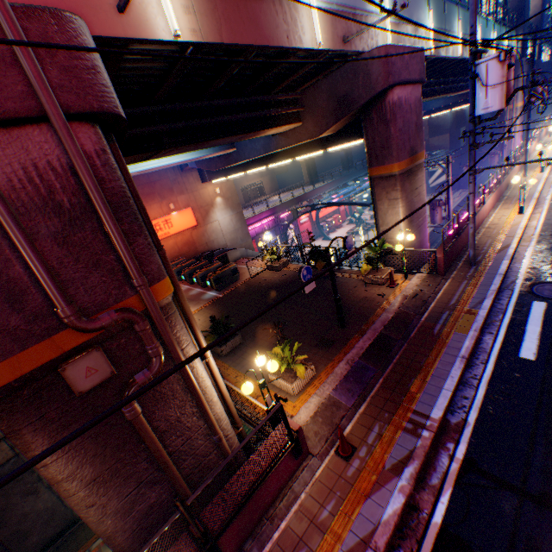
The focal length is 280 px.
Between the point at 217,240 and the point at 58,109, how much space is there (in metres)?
22.1

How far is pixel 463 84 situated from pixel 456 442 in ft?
117

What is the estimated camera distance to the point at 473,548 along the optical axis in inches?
186

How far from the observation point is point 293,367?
8.02 meters

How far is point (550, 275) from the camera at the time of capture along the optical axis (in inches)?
423

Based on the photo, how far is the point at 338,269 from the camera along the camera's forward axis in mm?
15500

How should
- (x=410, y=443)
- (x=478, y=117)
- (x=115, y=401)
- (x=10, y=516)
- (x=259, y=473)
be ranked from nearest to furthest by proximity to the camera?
(x=115, y=401), (x=259, y=473), (x=410, y=443), (x=478, y=117), (x=10, y=516)

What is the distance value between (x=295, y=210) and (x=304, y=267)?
25.1 meters

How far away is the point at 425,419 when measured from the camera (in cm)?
674

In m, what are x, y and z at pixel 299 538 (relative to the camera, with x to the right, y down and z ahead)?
(0.46, 5.05, 5.31)

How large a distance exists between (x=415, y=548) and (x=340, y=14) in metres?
14.3

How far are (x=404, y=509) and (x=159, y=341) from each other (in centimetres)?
583

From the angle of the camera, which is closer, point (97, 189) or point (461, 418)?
point (97, 189)

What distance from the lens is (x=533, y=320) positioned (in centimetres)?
894

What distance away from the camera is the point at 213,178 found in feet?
74.3

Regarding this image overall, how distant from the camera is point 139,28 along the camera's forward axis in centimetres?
524

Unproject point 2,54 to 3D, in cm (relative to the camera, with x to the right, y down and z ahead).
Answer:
(-347, -281, 350)

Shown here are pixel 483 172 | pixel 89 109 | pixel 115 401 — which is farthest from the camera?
pixel 483 172

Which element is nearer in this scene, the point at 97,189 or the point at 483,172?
the point at 97,189

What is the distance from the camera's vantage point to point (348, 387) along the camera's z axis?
8023 millimetres

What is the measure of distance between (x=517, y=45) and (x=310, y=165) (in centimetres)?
3096

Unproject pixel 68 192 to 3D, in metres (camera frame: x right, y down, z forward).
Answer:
(-3.13, -1.26, 4.16)

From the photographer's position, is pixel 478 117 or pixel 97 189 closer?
pixel 97 189
